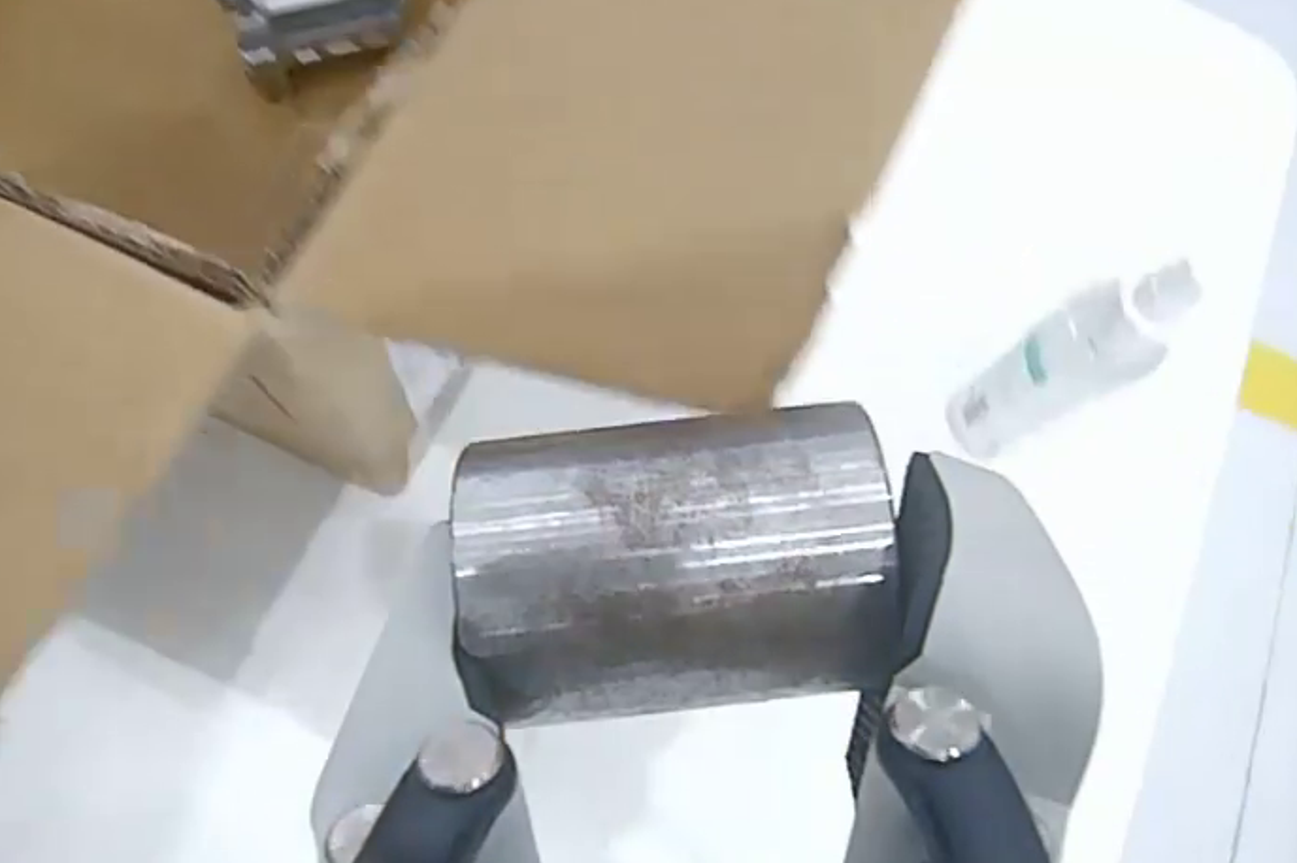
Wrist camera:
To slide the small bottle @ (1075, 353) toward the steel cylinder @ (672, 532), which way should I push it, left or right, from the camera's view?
Left.
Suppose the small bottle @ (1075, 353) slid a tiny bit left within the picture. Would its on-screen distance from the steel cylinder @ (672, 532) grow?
No.
